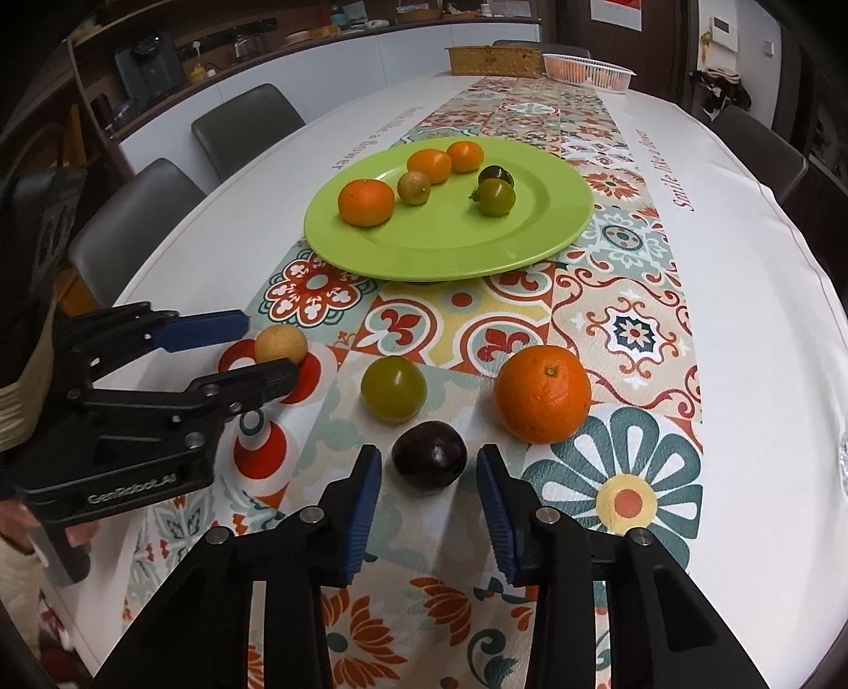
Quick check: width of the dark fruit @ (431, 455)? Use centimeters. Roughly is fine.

approximately 3 cm

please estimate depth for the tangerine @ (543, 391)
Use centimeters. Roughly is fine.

approximately 11 cm

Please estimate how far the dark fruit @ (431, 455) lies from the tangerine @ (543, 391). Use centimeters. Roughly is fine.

approximately 5 cm

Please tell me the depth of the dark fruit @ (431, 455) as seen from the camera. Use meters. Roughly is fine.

approximately 0.12 m

